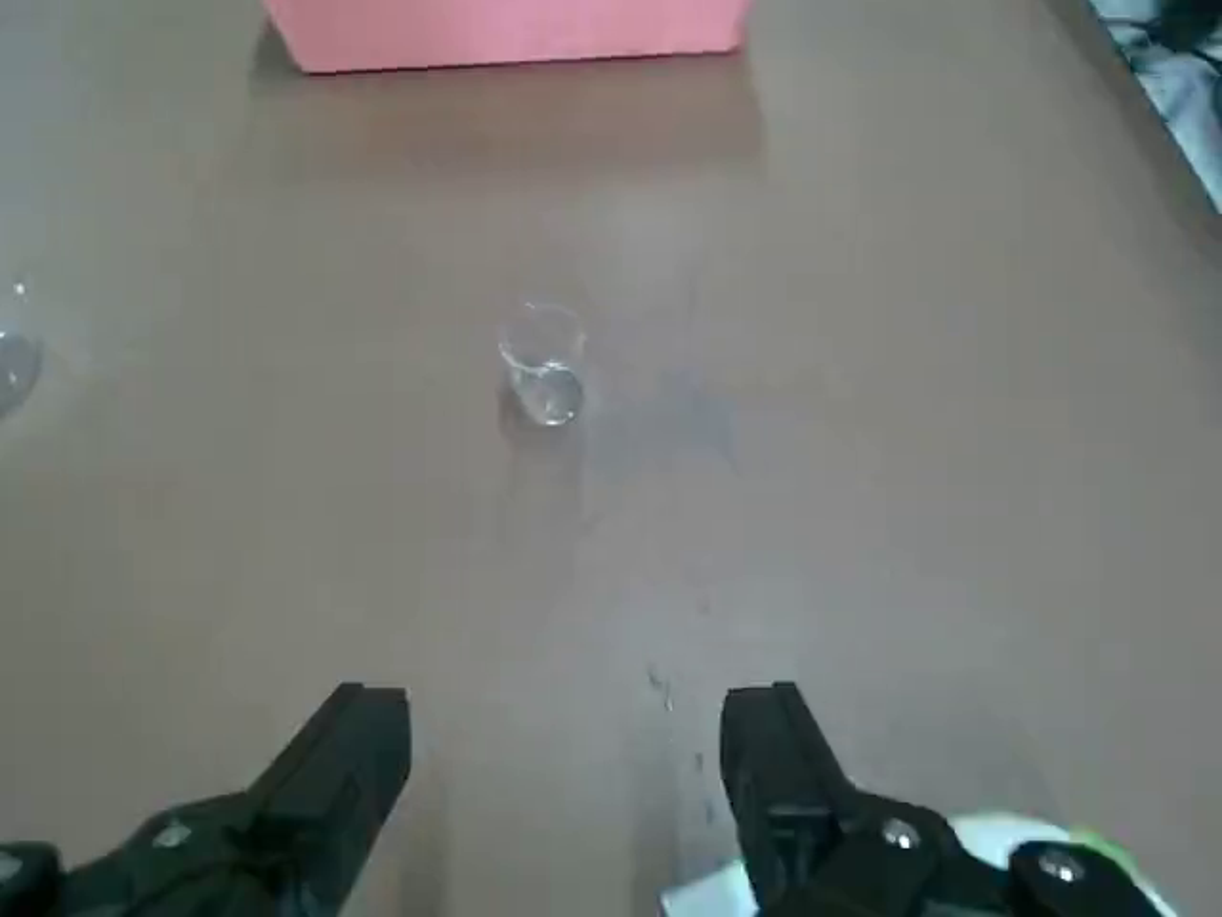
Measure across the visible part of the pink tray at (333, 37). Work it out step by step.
True span ~ 29.8 cm
Opposite edges: (283, 36), (741, 36)
Span in pixels = 741 - 283 = 458 px
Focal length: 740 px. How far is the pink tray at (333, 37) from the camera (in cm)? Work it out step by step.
Distance = focal length * true span / span in pixels = 740 * 29.8 / 458 = 48.1 cm
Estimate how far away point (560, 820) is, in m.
0.279
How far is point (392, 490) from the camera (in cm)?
34.8
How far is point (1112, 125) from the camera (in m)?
0.446
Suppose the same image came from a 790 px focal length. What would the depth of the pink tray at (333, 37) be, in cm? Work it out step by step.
Distance = focal length * true span / span in pixels = 790 * 29.8 / 458 = 51.4 cm
